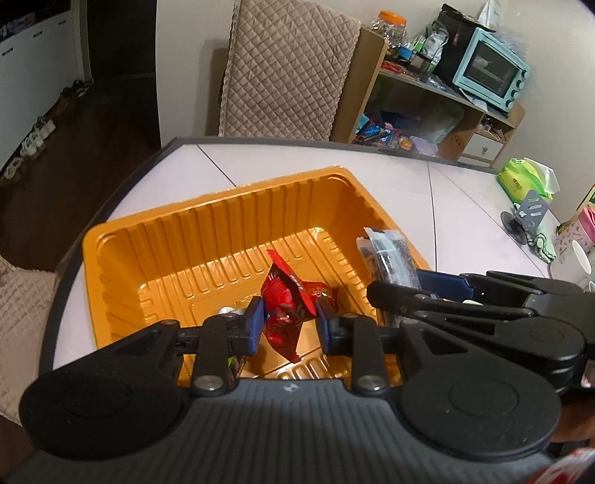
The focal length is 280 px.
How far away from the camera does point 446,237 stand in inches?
14.70

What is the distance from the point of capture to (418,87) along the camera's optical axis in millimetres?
1155

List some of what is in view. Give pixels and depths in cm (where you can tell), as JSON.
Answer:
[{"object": "quilted chair", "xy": [286, 70], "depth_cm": 84.0}, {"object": "white table", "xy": [464, 208], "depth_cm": 43.7}, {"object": "clear packet", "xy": [386, 256]}, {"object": "orange tray", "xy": [231, 208], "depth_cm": 24.7}, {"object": "tissue pack", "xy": [527, 182]}, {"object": "red snack packet", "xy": [286, 309], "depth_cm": 14.4}]

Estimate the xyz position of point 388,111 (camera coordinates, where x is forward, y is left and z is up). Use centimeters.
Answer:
(120.3, -47.5, 60.5)

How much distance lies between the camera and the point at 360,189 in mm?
284

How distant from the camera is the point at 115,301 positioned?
0.180 m

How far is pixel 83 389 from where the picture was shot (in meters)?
0.046

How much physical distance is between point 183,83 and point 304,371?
1.232 meters

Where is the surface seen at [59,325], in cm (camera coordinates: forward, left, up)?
(19.0, 22.6, -8.8)

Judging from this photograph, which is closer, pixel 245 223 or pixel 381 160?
pixel 245 223

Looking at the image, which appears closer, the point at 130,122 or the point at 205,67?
the point at 205,67

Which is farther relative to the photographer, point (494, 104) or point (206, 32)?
point (494, 104)

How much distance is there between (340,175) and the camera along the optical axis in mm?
292

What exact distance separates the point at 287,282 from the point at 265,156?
288 millimetres

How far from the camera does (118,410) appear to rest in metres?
0.043

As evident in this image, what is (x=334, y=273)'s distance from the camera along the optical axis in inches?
11.46

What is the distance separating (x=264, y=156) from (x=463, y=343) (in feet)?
1.223

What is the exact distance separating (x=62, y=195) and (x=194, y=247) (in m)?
1.452
